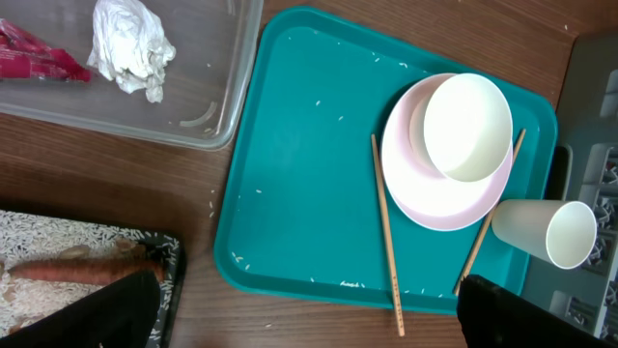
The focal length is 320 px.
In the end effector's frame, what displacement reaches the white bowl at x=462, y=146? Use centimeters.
18.9 cm to the right, 6.7 cm down, 29.5 cm forward
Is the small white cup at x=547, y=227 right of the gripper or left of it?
right
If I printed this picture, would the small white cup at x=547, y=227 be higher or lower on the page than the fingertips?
higher
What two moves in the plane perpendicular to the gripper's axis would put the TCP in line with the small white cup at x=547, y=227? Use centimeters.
25.9 cm to the right, 12.7 cm down
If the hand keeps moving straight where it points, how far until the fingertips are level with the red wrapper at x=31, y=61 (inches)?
7.6 in
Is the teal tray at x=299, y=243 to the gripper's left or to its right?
left
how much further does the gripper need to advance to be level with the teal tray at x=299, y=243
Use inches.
8.3 in
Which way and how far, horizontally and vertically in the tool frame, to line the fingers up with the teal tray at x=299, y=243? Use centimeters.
1.1 cm to the left, 15.0 cm down
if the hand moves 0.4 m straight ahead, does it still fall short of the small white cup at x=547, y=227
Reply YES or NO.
NO
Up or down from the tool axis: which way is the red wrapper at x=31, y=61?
up
